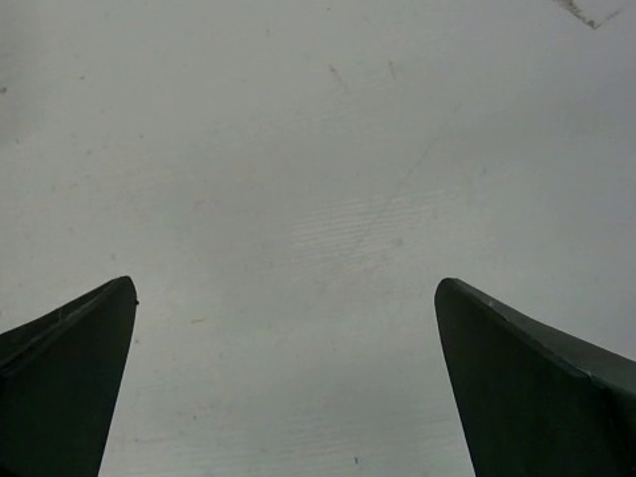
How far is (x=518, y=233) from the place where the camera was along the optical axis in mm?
351

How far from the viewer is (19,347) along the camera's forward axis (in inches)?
3.57

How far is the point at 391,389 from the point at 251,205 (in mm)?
158

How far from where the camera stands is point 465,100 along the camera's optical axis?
367 millimetres

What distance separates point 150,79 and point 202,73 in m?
0.042

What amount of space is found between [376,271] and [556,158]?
14.2 centimetres

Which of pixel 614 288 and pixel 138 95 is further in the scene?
pixel 138 95

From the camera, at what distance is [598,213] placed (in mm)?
347

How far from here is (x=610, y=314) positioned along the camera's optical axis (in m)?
0.339

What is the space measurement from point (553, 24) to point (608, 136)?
0.087 m

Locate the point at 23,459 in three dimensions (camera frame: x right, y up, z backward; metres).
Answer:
(-0.050, -0.037, -0.086)

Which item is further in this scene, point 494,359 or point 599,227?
point 599,227

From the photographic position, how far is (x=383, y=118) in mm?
372

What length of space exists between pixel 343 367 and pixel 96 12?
33.9cm

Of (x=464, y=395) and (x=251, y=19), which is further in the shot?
(x=251, y=19)

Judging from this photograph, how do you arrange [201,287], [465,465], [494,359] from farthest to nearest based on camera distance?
[201,287] → [465,465] → [494,359]

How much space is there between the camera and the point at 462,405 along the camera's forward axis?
13.2cm

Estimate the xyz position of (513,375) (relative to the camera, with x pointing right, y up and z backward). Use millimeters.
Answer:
(37, -26, -102)

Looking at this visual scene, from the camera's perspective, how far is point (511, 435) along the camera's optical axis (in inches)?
4.07

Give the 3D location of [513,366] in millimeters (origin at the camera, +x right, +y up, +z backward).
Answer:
(37, -25, -103)

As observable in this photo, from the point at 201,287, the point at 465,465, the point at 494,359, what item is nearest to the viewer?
the point at 494,359

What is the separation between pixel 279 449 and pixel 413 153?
221 mm

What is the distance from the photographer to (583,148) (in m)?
0.354
